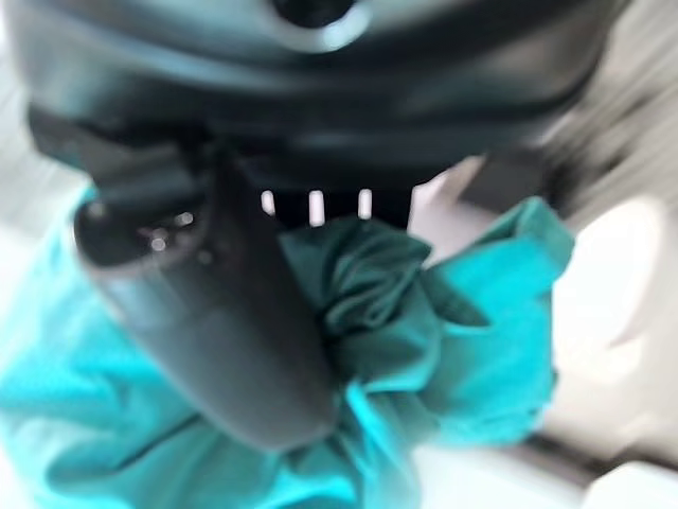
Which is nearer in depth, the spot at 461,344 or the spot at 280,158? The spot at 280,158
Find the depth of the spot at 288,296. 6.7cm
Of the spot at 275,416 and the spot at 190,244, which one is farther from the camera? The spot at 275,416
